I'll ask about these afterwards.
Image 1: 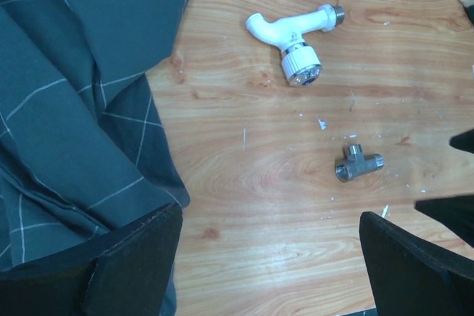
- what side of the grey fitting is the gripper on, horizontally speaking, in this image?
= left
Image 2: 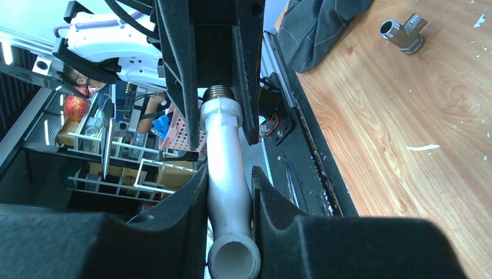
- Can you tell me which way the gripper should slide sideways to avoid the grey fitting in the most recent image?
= left
